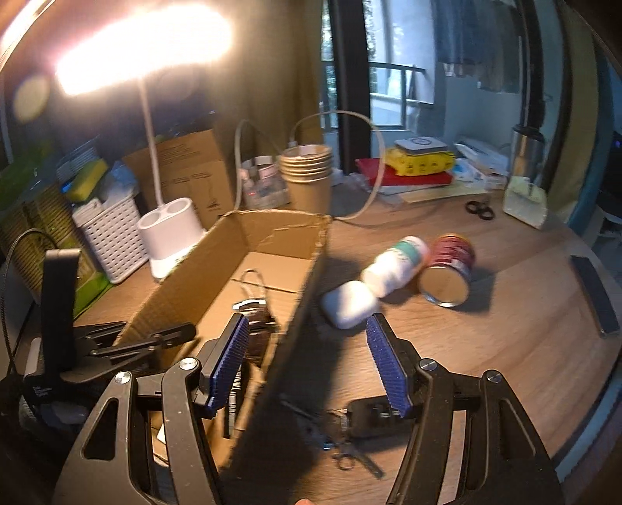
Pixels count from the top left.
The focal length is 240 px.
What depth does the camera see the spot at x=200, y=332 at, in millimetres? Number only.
229
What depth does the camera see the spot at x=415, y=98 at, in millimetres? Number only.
1758
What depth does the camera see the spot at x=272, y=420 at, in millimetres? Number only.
160
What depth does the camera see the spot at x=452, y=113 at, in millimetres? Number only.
1666
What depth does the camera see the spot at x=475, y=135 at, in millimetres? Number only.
1820
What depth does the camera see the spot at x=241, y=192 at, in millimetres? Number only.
347
